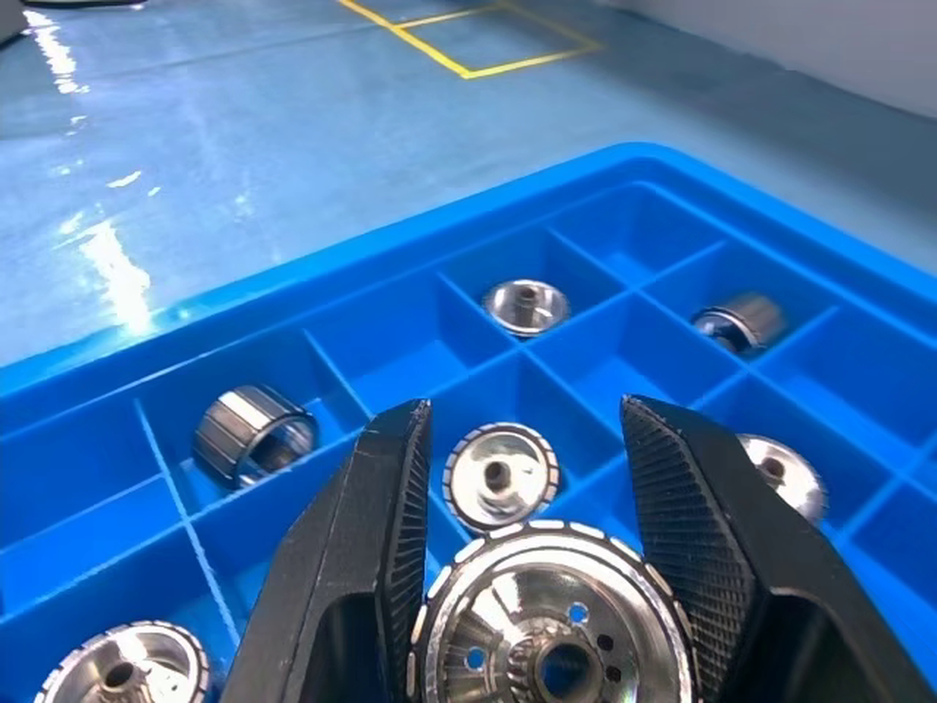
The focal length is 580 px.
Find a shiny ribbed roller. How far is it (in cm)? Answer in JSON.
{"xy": [549, 623], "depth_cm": 7.2}
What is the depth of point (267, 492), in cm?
15.9
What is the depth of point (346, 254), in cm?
20.0
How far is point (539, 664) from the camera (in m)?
0.067
